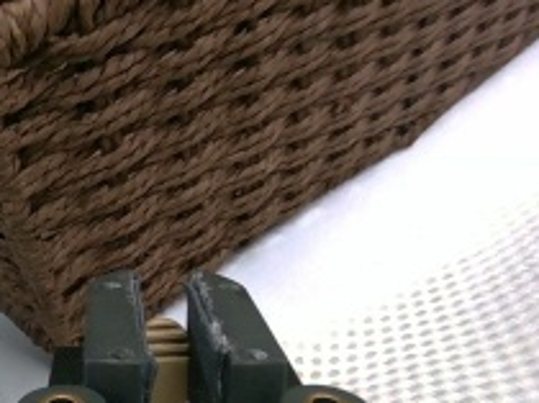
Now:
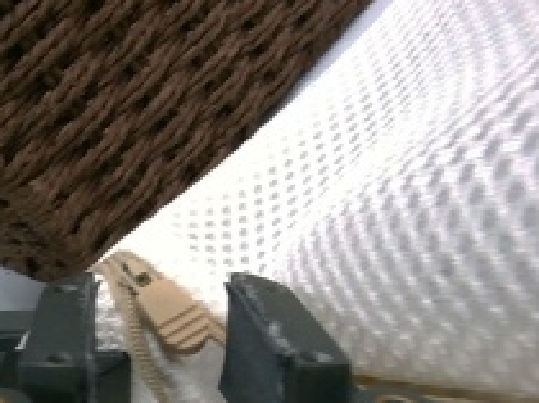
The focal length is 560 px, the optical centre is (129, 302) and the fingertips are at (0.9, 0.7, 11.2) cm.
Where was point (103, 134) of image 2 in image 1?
[131, 209]
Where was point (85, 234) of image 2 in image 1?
[74, 301]
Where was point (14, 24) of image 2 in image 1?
[99, 80]
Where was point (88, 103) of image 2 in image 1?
[130, 176]
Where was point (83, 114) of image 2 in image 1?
[123, 185]
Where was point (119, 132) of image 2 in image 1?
[146, 211]
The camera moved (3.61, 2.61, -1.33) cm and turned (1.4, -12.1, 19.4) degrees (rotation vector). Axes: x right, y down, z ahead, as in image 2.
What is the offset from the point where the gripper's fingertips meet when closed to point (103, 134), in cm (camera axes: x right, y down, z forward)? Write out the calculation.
Match in image 1: (131, 209)
Lens distortion: small
Without the rotation = (131, 209) rotated by (-1.4, 12.1, -19.4) degrees = (219, 206)
Disparity in x = 219 - 103 = 116 px
Pixels from centre = 219 - 129 = 90 px
Depth = (focal length * move right - pixels from centre * move ahead) / disparity = (560 * 3.61 - 90 * (-1.33)) / 116 = (2021.6 - (-119.7)) / 116 = 2141.3 / 116 = 18.5 cm
Right of the camera = (x - centre x) * depth / focal length = (103 - 129) * 18.5 / 560 = -0.9 cm
Down from the camera = (y - centre y) * depth / focal length = (134 - 302) * 18.5 / 560 = -5.5 cm
From the fingertips = (right, down, depth) - fingertips = (-0.9, -5.5, 18.5) - (0.9, 0.7, 11.2) = (-1.8, -6.2, 7.3) cm
Would closing now pinch that exact spot? no
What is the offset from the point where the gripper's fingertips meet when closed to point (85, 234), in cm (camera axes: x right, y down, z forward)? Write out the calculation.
Match in image 1: (74, 301)
Lens distortion: small
Without the rotation = (74, 301) rotated by (-1.4, 12.1, -19.4) degrees = (196, 313)
Disparity in x = 196 - 85 = 111 px
Pixels from centre = 196 - 129 = 67 px
Depth = (focal length * move right - pixels from centre * move ahead) / disparity = (560 * 3.61 - 67 * (-1.33)) / 111 = (2021.6 - (-89.11)) / 111 = 2110.71 / 111 = 19.0 cm
Right of the camera = (x - centre x) * depth / focal length = (85 - 129) * 19.0 / 560 = -1.5 cm
Down from the camera = (y - centre y) * depth / focal length = (234 - 302) * 19.0 / 560 = -2.3 cm
From the fingertips = (right, down, depth) - fingertips = (-1.5, -2.3, 19.0) - (0.9, 0.7, 11.2) = (-2.4, -3.0, 7.8) cm
Would closing now pinch that exact spot? no
